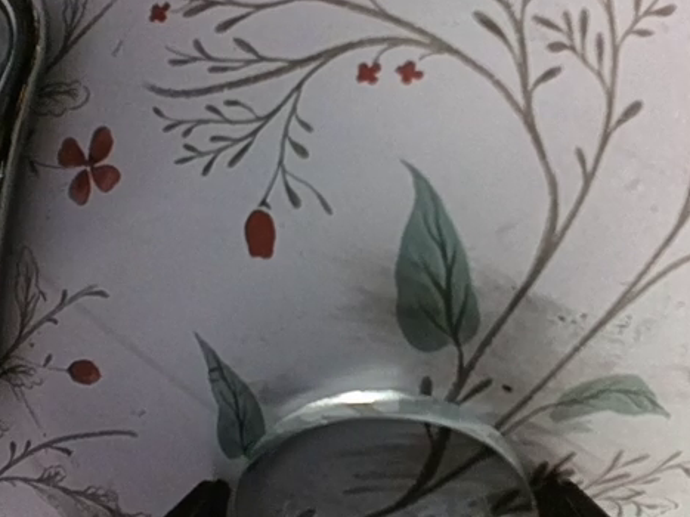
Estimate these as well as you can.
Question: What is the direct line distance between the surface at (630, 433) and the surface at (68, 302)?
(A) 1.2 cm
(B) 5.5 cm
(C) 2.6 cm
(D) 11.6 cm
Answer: (D)

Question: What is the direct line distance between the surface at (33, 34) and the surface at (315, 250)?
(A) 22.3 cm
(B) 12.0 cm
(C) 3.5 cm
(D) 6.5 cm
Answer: (D)

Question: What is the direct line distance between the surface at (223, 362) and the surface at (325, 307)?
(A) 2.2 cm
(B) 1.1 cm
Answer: (A)

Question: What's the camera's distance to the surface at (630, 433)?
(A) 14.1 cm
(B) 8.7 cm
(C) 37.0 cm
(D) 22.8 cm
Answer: (B)

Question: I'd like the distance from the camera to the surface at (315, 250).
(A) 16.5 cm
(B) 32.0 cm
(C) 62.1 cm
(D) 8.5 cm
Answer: (D)

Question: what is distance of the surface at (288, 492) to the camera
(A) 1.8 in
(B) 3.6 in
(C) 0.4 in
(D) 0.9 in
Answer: (B)

